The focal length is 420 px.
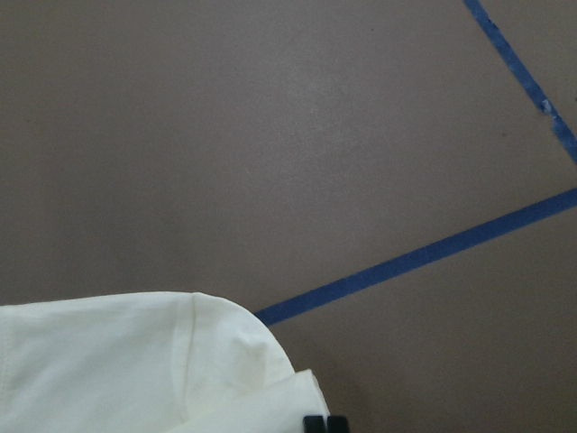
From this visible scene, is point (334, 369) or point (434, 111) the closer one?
point (334, 369)

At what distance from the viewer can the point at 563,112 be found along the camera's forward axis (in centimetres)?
26.6

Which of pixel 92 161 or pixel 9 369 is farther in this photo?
pixel 92 161

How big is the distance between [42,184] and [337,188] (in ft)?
0.634

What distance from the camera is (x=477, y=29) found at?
29.3 cm

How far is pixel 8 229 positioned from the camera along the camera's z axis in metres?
0.265

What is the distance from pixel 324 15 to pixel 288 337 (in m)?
0.229

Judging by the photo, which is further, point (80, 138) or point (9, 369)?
point (80, 138)

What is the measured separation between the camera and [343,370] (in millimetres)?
223

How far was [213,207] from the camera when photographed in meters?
0.261

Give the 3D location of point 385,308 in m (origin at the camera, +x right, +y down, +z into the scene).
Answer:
(0.053, 0.052, 0.232)

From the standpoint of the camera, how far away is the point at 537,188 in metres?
0.250

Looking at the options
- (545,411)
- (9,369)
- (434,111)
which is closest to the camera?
(545,411)

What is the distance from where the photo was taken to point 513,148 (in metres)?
0.260

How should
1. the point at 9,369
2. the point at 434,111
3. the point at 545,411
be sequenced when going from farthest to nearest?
the point at 434,111 > the point at 9,369 > the point at 545,411

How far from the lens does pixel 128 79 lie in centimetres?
29.8

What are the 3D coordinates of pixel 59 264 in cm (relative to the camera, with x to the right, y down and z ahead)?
(-14.0, 3.0, 25.5)

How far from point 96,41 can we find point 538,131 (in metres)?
0.317

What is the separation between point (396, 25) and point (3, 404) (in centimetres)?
34.2

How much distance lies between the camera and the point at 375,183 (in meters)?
0.258

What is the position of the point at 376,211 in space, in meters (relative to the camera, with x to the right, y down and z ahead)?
(0.052, -0.002, 0.252)

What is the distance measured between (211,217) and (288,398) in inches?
4.68

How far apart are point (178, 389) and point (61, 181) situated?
0.155 metres
